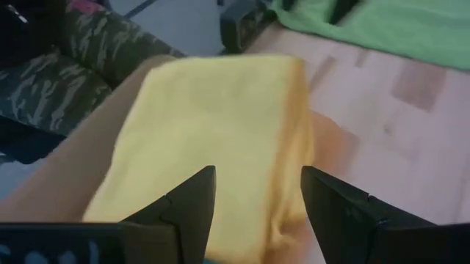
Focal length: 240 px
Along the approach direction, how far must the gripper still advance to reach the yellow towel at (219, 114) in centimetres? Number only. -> 8.5
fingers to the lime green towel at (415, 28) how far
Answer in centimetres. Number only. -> 36.7
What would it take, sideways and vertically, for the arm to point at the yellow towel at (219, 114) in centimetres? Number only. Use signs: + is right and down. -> [-2.4, -0.4]
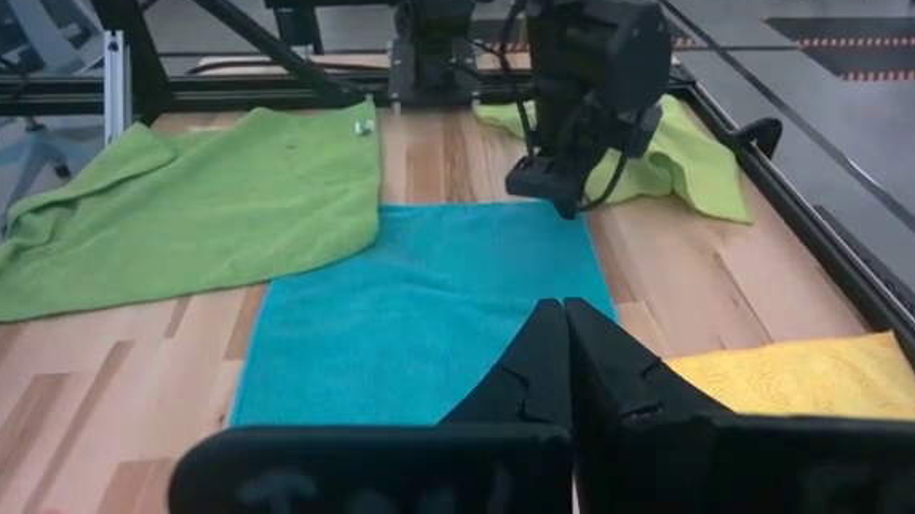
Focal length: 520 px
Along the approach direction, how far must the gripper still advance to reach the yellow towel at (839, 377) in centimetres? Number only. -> 24.2
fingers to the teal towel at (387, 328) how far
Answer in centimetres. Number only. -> 33.6
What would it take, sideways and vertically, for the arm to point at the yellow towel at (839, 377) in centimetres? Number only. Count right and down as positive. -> [+25.2, +19.4]
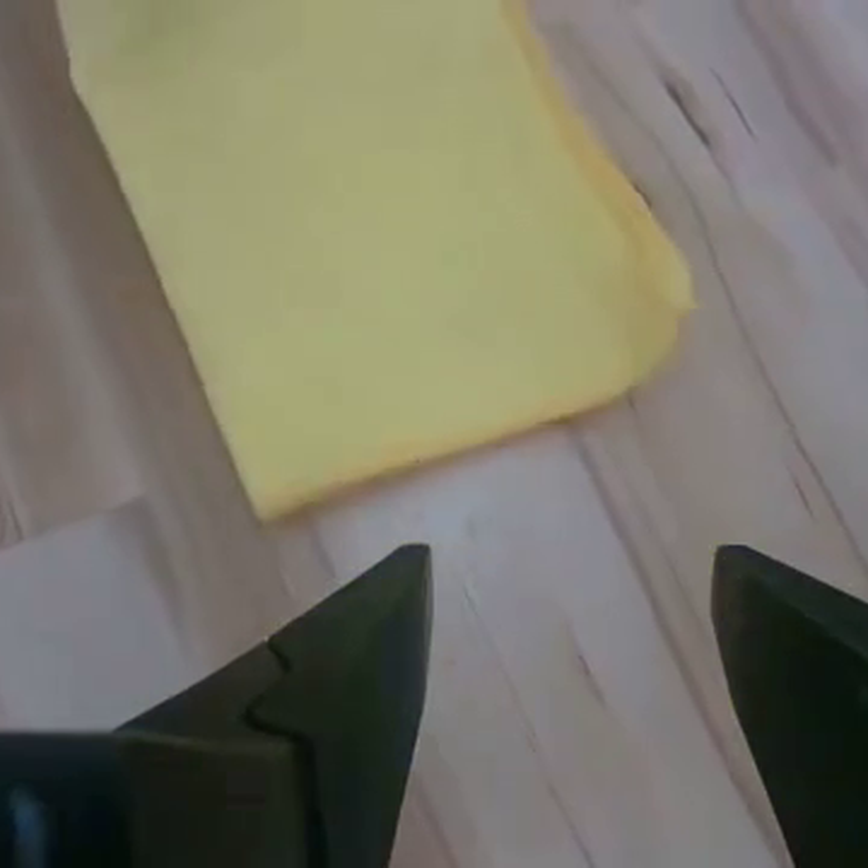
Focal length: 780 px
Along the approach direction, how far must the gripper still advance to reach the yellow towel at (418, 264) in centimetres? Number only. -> 14.5
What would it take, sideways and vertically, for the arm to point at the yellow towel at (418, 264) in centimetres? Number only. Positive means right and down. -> [-3.5, -2.2]
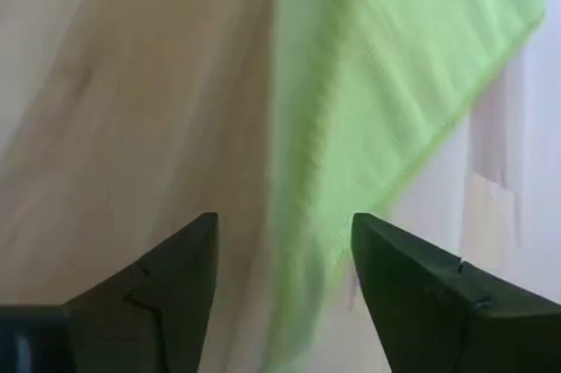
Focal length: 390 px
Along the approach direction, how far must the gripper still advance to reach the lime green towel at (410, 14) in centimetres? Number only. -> 10.7
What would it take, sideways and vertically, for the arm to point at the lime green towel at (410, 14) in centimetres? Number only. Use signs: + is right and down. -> [+6.9, -5.6]
